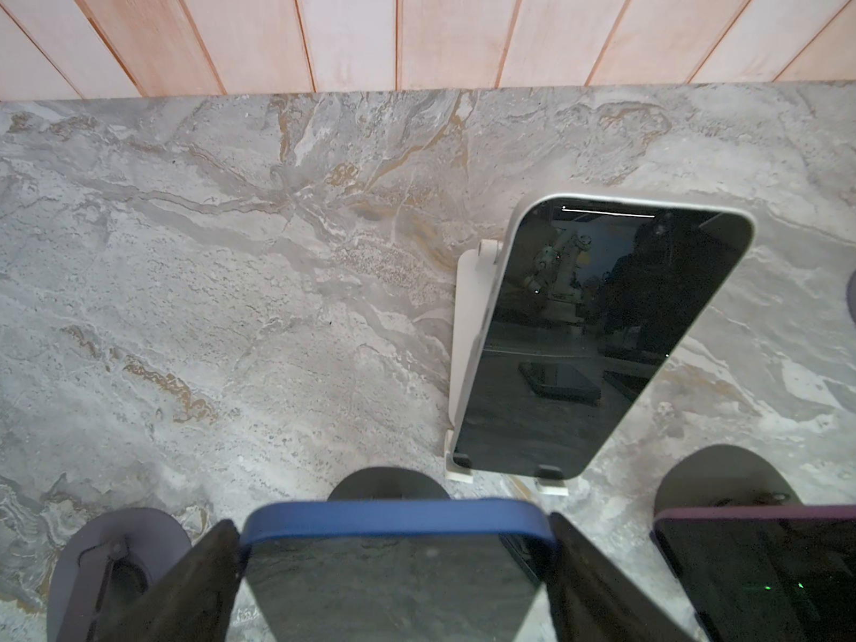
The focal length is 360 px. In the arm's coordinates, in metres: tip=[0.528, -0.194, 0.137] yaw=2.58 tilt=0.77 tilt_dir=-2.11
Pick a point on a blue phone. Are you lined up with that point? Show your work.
Blue phone: at (348, 556)
Where the gripper would land if lowered vertically: (385, 540)
Error right in the image ~ -0.008 m
Error up in the image ~ 0.000 m
Image right, in the arm's axes = (cos(yaw), sin(yaw)) = (cos(2.58), sin(2.58)) = (-0.846, 0.533)
Image up, in the arm's axes = (-sin(yaw), cos(yaw)) = (-0.533, -0.846)
Move = error right * image right + error up * image up = -0.008 * (-0.846, 0.533) + 0.000 * (-0.533, -0.846) = (0.007, -0.004) m
Goal = tip + move = (0.528, -0.194) + (0.007, -0.004) = (0.535, -0.198) m
Length of the move = sqrt(0.007**2 + (-0.004)**2) = 0.008 m
Lined up (within 0.02 m)? 0.008 < 0.02, so yes
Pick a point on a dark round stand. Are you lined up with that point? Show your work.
Dark round stand: at (383, 482)
Where the gripper would land if lowered vertically: (385, 540)
Error right in the image ~ -0.004 m
Error up in the image ~ 0.005 m
Image right, in the arm's axes = (cos(yaw), sin(yaw)) = (cos(2.58), sin(2.58)) = (-0.846, 0.533)
Image up, in the arm's axes = (-sin(yaw), cos(yaw)) = (-0.533, -0.846)
Move = error right * image right + error up * image up = -0.004 * (-0.846, 0.533) + 0.005 * (-0.533, -0.846) = (0.001, -0.006) m
Goal = tip + move = (0.528, -0.194) + (0.001, -0.006) = (0.529, -0.200) m
Length of the move = sqrt(0.001**2 + (-0.006)**2) = 0.006 m
Lined up (within 0.02 m)? 0.006 < 0.02, so yes
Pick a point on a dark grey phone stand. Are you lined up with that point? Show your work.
Dark grey phone stand: at (722, 475)
Where the gripper would land if lowered vertically: (385, 540)
Error right in the image ~ 0.191 m
Error up in the image ~ 0.007 m
Image right, in the arm's axes = (cos(yaw), sin(yaw)) = (cos(2.58), sin(2.58)) = (-0.846, 0.533)
Image up, in the arm's axes = (-sin(yaw), cos(yaw)) = (-0.533, -0.846)
Move = error right * image right + error up * image up = 0.191 * (-0.846, 0.533) + 0.007 * (-0.533, -0.846) = (-0.165, 0.096) m
Goal = tip + move = (0.528, -0.194) + (-0.165, 0.096) = (0.363, -0.098) m
Length of the move = sqrt((-0.165)**2 + 0.096**2) = 0.191 m
Lined up (within 0.02 m)? 0.191 >= 0.02, so no
